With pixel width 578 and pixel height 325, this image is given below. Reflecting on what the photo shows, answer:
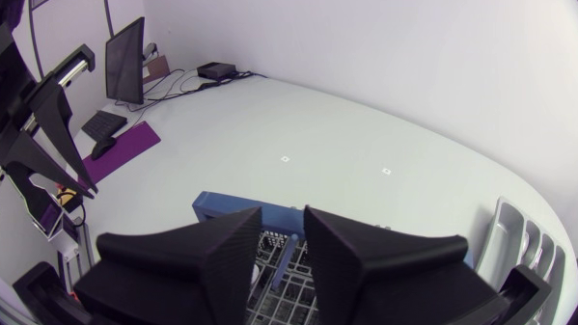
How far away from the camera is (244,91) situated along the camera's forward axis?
865 mm

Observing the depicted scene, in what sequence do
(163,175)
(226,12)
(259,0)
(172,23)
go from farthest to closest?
(172,23)
(226,12)
(259,0)
(163,175)

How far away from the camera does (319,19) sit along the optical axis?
24.89 inches

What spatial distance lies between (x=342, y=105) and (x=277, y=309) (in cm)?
65.3

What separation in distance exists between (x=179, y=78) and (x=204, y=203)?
1300 millimetres

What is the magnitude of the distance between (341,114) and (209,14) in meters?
0.987

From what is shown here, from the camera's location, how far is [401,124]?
1.949 ft

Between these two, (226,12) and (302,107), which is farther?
(226,12)

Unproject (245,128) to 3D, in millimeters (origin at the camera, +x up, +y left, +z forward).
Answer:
(99, 127, 630)

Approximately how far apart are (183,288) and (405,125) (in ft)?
2.234

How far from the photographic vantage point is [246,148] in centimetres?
55.4

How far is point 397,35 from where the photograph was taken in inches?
19.52

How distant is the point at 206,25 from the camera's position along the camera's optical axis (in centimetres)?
107.2

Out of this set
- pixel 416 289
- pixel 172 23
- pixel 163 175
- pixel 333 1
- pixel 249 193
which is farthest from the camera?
pixel 172 23

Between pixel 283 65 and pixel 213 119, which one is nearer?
pixel 213 119

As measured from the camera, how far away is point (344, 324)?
0.051 metres

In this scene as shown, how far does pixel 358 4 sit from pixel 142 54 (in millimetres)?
825

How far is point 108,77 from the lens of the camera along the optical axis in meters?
0.925

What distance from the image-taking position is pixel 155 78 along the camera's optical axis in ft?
5.865

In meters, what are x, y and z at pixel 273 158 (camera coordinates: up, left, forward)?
(0.009, 0.036, 0.516)

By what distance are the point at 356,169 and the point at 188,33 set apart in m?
1.497

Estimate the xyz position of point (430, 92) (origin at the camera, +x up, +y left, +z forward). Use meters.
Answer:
(0.201, -0.415, 0.519)

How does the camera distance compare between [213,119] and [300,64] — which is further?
[300,64]
